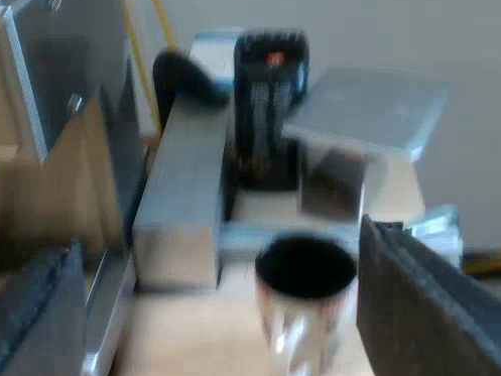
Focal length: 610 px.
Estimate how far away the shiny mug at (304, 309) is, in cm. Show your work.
Physical size ≈ 6.5 cm
Endpoints: (259, 309), (342, 309)
Size in the image = 342 - 259 = 83 px
Distance from the camera = focal length · physical size / size in the image = 610 · 6.5 / 83 = 47.8 cm
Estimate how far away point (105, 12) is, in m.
0.535
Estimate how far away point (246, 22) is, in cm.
122.7
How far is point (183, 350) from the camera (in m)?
0.555
